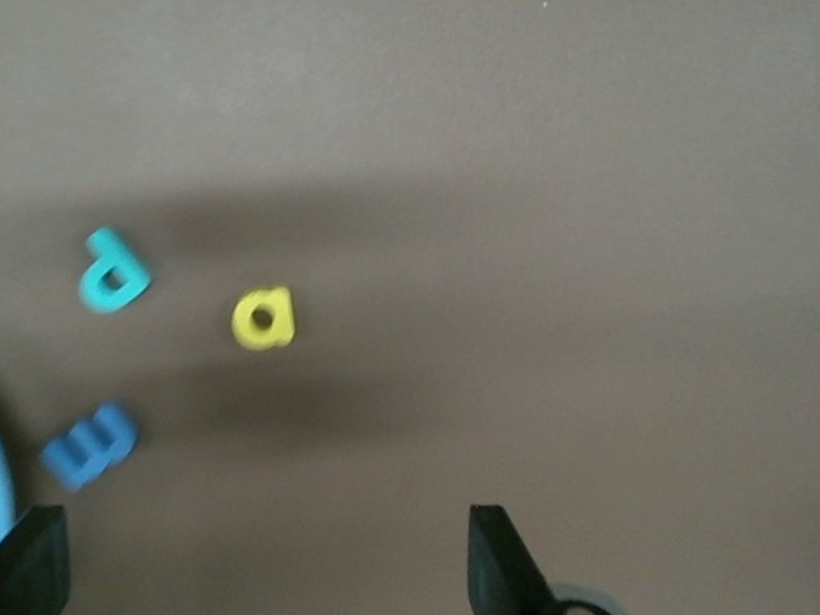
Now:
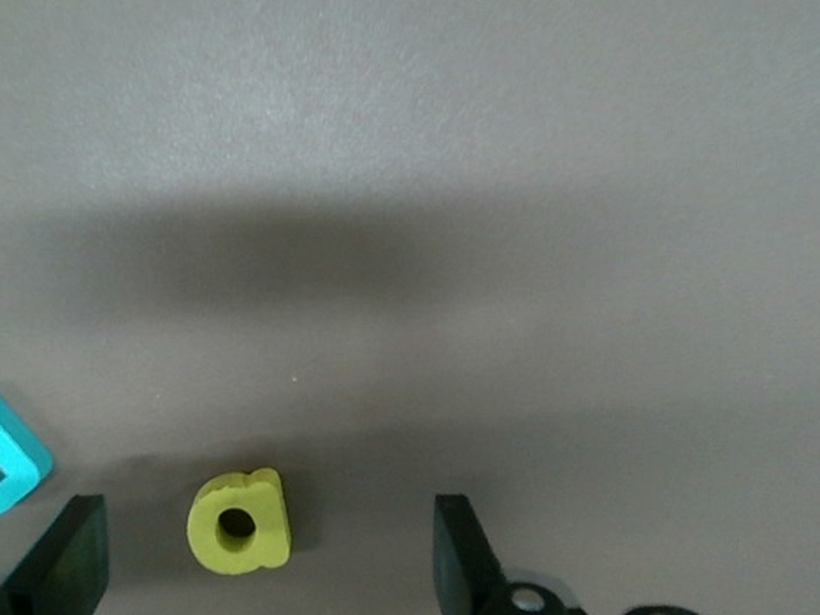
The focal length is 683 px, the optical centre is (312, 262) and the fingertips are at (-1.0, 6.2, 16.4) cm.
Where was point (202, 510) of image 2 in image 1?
[242, 307]
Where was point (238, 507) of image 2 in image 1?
[265, 306]
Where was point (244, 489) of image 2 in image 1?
[268, 298]
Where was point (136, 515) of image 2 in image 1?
[200, 315]
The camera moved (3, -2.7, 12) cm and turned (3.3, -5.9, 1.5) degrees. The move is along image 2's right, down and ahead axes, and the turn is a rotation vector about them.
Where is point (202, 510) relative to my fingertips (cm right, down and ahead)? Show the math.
In image 1: (242, 307)
Lens distortion: small
With the camera's turn undone = (242, 307) rotated by (-3.3, 5.9, -1.5) degrees = (314, 347)
Shift in y = 347 - 510 = -163 px
Pixels from centre = 347 - 262 = 85 px
Depth = (focal length * move down - pixels from centre * move ahead) / shift = (683 * (-2.7) - 85 * 12) / (-163) = (-1844.1 - 1020) / (-163) = -2864.1 / (-163) = 17.6 cm
Right of the camera = (x - centre x) * depth / focal length = (202 - 312) * 17.6 / 683 = -2.8 cm
Down from the camera = (y - centre y) * depth / focal length = (510 - 262) * 17.6 / 683 = 6.4 cm
From the fingertips = (right, down, depth) - fingertips = (-2.8, 6.4, 17.6) - (-1.0, 6.2, 16.4) = (-1.8, 0.2, 1.2) cm
Between the fingers? maybe
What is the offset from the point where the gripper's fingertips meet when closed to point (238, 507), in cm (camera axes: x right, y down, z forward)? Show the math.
In image 1: (265, 306)
Lens distortion: small
With the camera's turn undone = (265, 306) rotated by (-3.3, 5.9, -1.5) degrees = (337, 346)
Shift in y = 346 - 507 = -161 px
Pixels from centre = 346 - 262 = 84 px
Depth = (focal length * move down - pixels from centre * move ahead) / shift = (683 * (-2.7) - 84 * 12) / (-161) = (-1844.1 - 1008) / (-161) = -2852.1 / (-161) = 17.7 cm
Right of the camera = (x - centre x) * depth / focal length = (238 - 312) * 17.7 / 683 = -1.9 cm
Down from the camera = (y - centre y) * depth / focal length = (507 - 262) * 17.7 / 683 = 6.3 cm
From the fingertips = (right, down, depth) - fingertips = (-1.9, 6.3, 17.7) - (-1.0, 6.2, 16.4) = (-0.9, 0.1, 1.3) cm
Between the fingers? maybe
